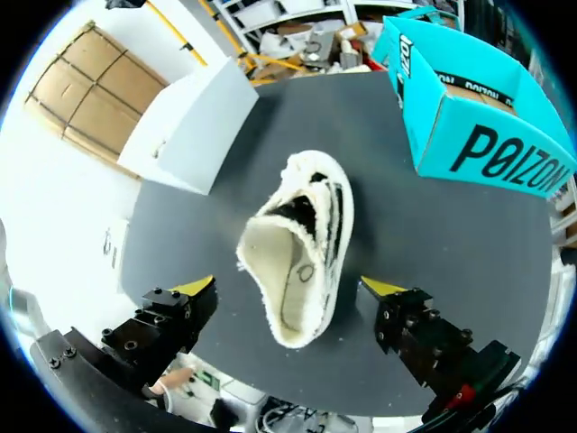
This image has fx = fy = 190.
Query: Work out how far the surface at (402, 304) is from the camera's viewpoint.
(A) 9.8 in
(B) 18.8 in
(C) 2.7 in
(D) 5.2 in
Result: C
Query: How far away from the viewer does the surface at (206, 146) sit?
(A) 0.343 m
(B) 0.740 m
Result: A
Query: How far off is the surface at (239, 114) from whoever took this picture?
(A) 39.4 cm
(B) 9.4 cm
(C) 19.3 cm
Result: A
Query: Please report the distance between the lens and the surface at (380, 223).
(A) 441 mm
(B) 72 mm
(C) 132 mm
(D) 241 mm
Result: D
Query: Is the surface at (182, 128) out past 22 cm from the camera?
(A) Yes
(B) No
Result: A
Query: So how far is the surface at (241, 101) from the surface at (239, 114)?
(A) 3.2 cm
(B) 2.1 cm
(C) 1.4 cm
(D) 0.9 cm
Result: A
